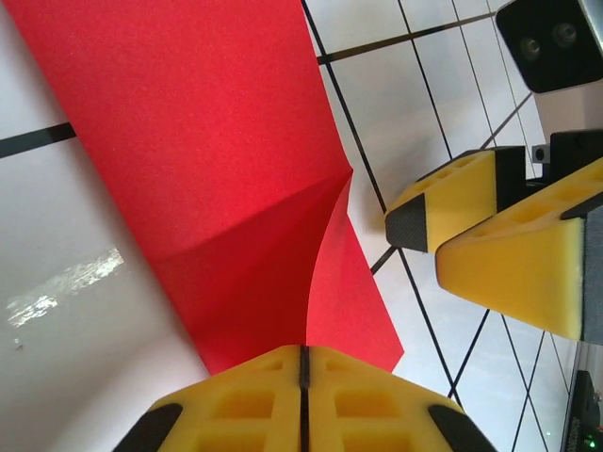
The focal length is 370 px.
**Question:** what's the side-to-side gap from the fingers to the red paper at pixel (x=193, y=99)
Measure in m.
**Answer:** About 0.03 m left, I think.

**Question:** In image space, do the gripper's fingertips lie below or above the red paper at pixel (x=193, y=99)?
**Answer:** In the image, the gripper's fingertips are below the red paper at pixel (x=193, y=99).

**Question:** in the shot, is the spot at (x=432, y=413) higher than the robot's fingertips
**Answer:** No.

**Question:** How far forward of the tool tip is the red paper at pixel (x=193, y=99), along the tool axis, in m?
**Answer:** Around 0.05 m forward.

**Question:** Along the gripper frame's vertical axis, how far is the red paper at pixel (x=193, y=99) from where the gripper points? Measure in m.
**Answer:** You'd move 0.06 m up.

